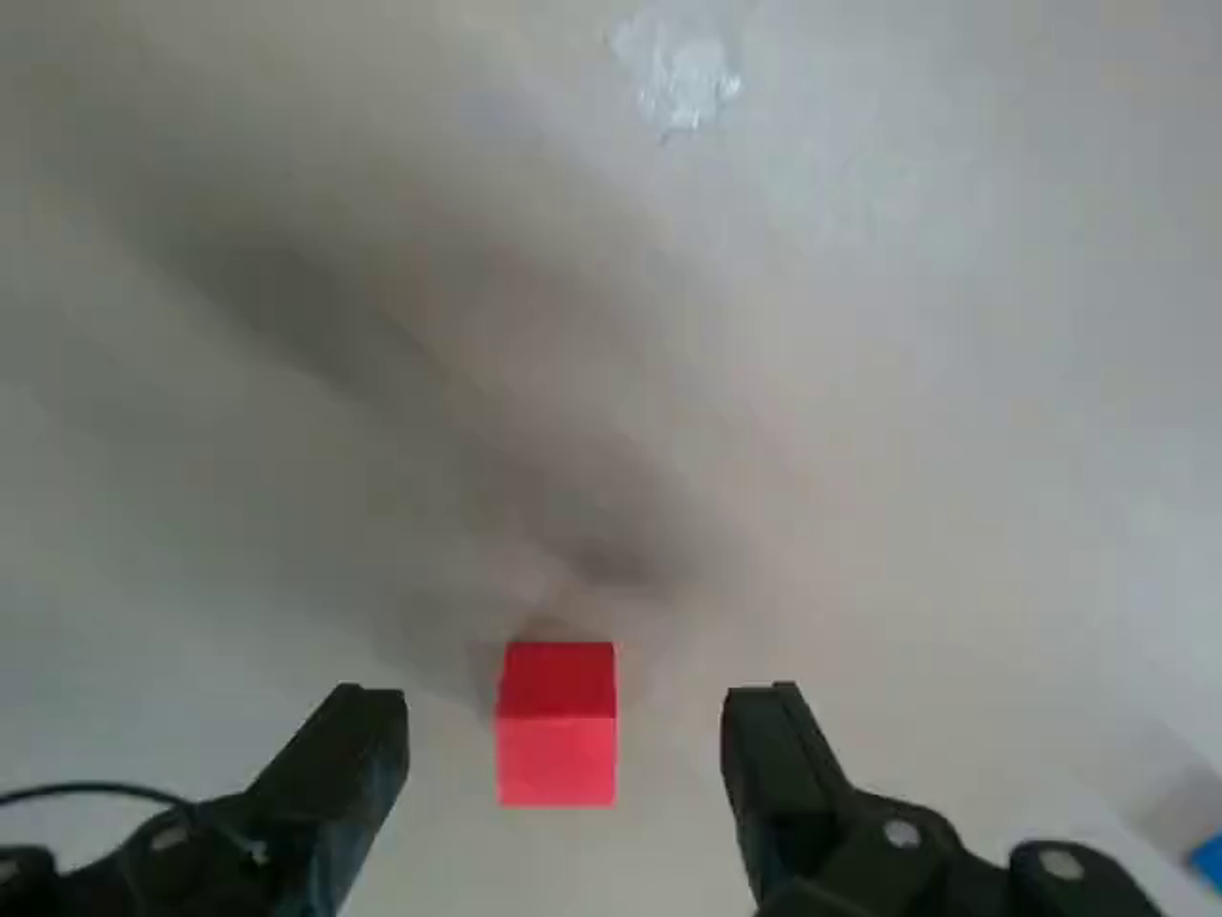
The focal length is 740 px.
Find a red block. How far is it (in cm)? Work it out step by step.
Pixel: (558, 740)
Endpoints: (556, 642), (556, 807)
Apparent span = 807 − 642 = 165 px
Physical span ≈ 4.8 cm
Depth = focal length × physical span / apparent span = 740 × 4.8 / 165 = 21.5 cm
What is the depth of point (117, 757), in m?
0.250
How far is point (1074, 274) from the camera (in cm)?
19.8
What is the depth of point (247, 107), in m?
0.175
